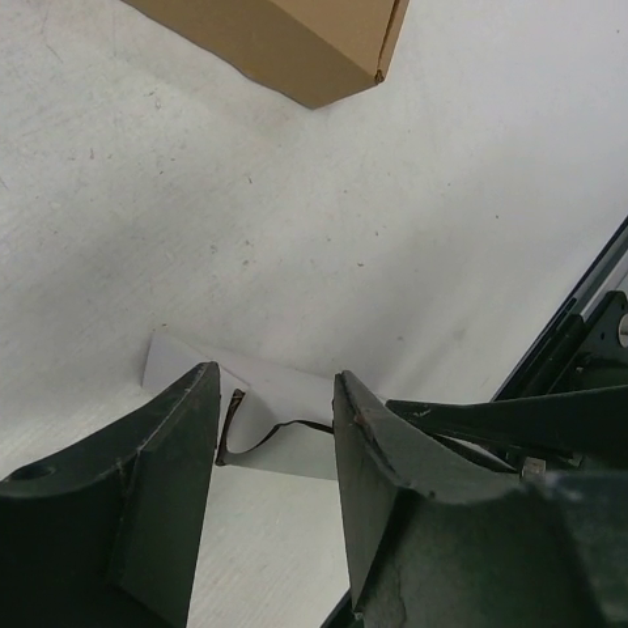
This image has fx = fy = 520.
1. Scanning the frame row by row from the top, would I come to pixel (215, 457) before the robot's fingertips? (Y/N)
N
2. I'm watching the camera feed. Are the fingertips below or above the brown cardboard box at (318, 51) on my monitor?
below
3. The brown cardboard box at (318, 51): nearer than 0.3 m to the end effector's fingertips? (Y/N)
Y
